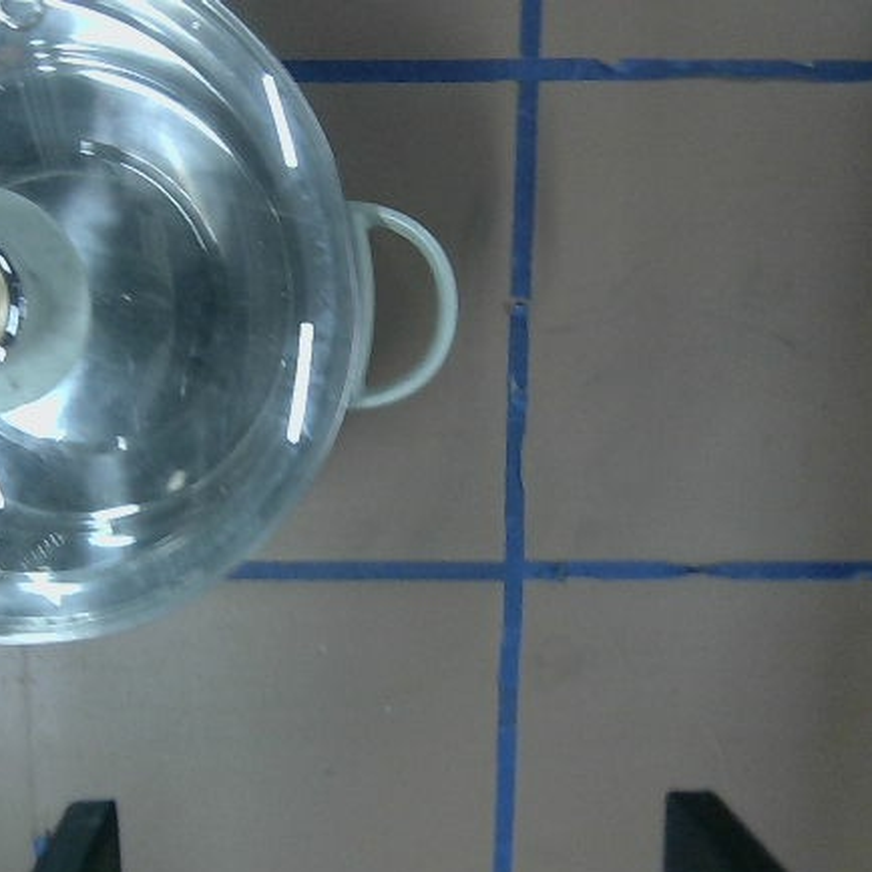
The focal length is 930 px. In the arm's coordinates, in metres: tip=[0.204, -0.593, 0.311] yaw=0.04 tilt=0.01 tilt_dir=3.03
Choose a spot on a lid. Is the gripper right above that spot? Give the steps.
Lid: at (17, 350)
Spot straight below the gripper: (347, 528)
Gap right in the picture ≈ -0.099 m
Gap up in the picture ≈ 0.086 m
Picture right, in the arm's axes = (cos(yaw), sin(yaw)) = (cos(0.04), sin(0.04)) = (0.999, 0.040)
Picture up, in the arm's axes = (-sin(yaw), cos(yaw)) = (-0.040, 0.999)
Move = gap right × picture right + gap up × picture up = -0.099 × (0.999, 0.040) + 0.086 × (-0.040, 0.999) = (-0.102, 0.082) m
Goal = tip + move = (0.204, -0.593) + (-0.102, 0.082) = (0.102, -0.511) m
Length of the move = √((-0.102)² + 0.082²) = 0.131 m
Lined up (within 0.02 m)? 0.131 ≥ 0.02, so no
